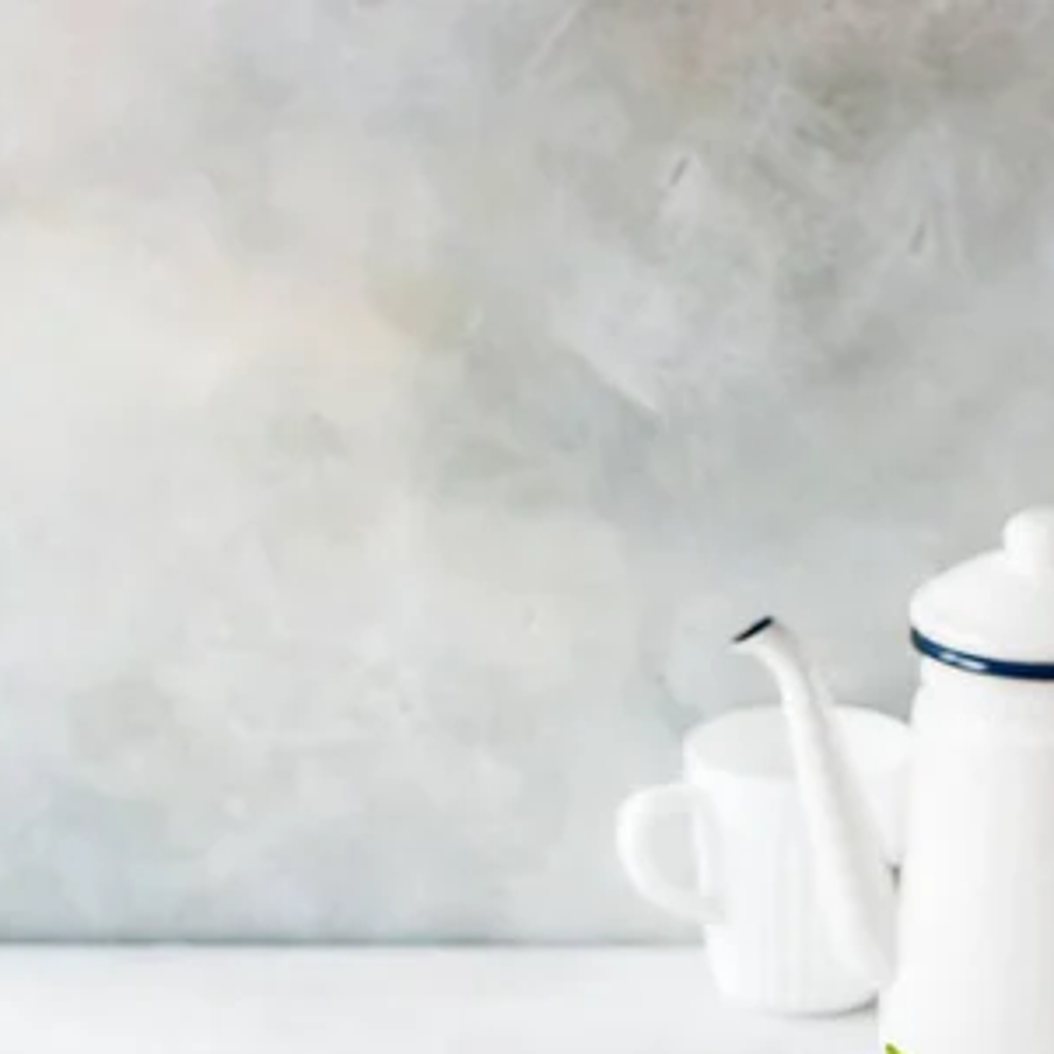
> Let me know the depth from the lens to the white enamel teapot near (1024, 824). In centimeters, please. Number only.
156.2
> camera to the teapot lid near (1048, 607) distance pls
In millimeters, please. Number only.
1536
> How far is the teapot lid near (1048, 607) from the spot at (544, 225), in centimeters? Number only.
25.2
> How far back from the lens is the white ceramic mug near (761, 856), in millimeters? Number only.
1664
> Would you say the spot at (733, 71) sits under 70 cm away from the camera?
No.
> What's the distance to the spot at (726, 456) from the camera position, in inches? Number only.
66.0
